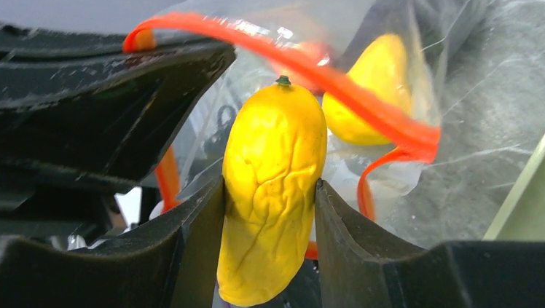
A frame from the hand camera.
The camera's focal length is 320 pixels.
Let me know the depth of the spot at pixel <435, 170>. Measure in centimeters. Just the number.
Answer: 29.0
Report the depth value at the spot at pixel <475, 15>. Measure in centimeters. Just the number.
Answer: 27.1
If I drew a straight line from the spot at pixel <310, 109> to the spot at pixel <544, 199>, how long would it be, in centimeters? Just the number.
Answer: 22.8
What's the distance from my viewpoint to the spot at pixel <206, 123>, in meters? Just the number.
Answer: 0.473
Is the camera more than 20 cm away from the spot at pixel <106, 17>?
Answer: yes
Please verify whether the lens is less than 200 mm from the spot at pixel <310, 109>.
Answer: yes
